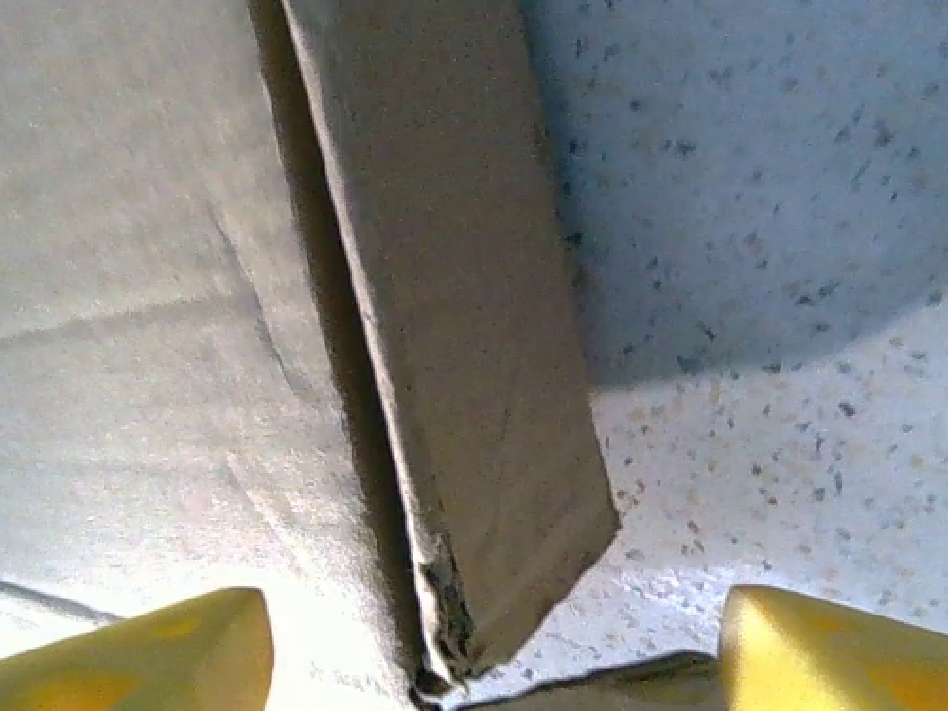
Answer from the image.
The side of the gripper that the cardboard at (133, 418) is on is the left.
The cardboard at (133, 418) lies ahead of the gripper tips, along the gripper axis, by 6.0 centimeters.
